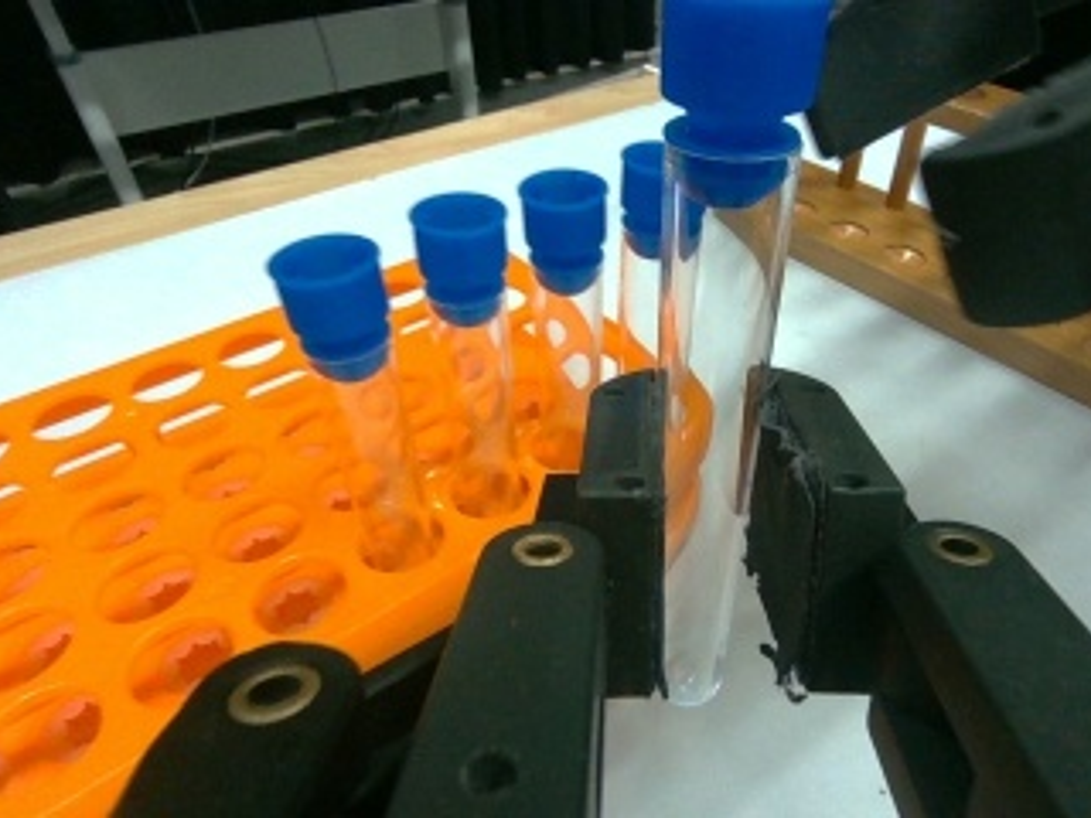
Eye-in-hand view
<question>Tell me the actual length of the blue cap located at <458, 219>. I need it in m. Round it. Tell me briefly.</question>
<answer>close to 0.02 meters</answer>
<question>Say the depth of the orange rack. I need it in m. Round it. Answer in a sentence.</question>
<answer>That's 0.16 meters.</answer>
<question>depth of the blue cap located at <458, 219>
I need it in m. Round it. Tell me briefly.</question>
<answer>Around 0.12 meters.</answer>
